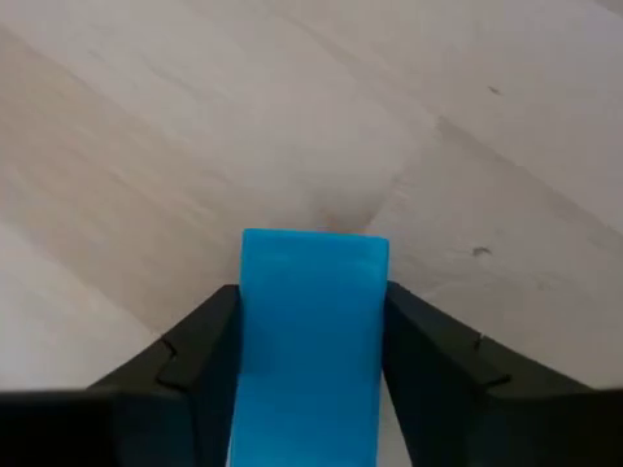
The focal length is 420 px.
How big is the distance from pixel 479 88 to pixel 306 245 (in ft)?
0.216

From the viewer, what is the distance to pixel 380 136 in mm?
118

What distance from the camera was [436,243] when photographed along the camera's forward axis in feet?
0.386

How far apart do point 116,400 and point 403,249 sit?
0.300ft

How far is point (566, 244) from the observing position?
118mm

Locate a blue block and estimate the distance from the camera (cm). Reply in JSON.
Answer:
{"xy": [313, 323], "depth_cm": 9.7}

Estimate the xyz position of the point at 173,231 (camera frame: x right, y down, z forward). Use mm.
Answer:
(-39, -1, 117)

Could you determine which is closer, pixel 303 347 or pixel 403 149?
pixel 303 347

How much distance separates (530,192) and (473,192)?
0.015 meters

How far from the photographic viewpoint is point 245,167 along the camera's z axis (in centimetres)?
11.8

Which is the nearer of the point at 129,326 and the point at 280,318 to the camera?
the point at 280,318

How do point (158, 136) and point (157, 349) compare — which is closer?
point (157, 349)

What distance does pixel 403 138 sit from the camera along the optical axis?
0.386ft

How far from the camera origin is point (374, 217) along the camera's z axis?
11.8 cm

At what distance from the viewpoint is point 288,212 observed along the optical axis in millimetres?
118

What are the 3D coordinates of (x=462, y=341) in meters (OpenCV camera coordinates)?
(0.026, 0.019, 0.075)

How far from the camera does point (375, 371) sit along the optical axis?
3.87 inches

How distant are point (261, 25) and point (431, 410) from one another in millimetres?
105
